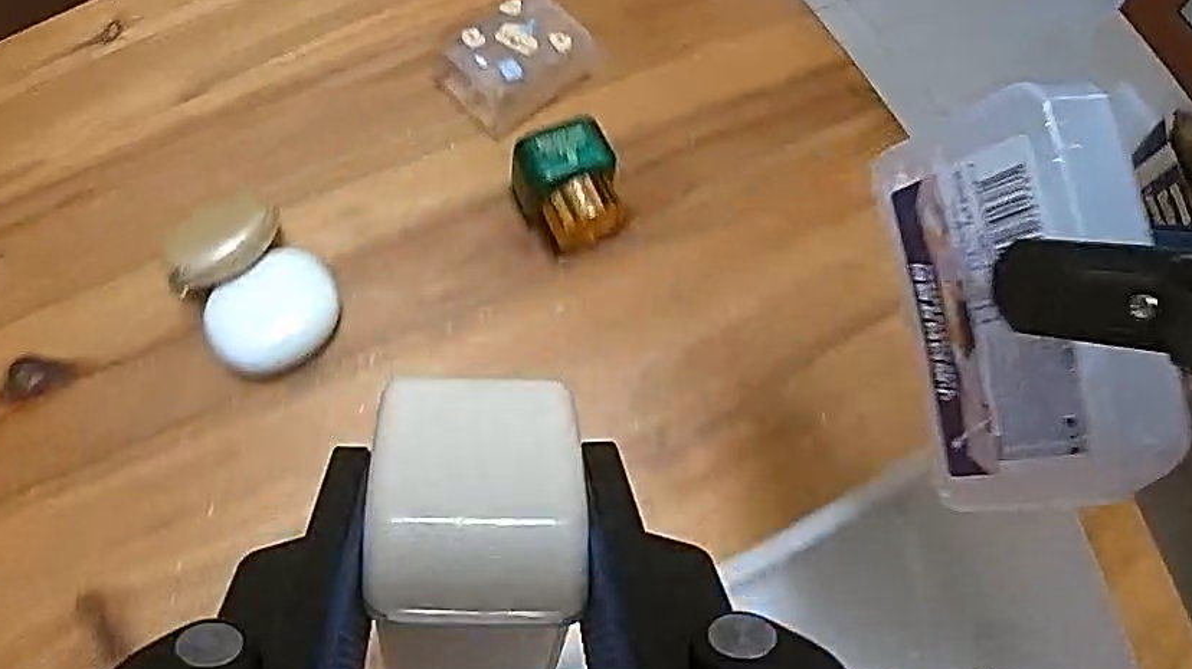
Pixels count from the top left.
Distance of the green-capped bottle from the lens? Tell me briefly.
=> I'd estimate 343 millimetres.
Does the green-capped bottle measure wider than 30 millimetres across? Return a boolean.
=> True
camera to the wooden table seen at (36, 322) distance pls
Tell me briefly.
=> That's 350 millimetres.
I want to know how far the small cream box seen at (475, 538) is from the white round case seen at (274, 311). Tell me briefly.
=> That's roughly 248 millimetres.
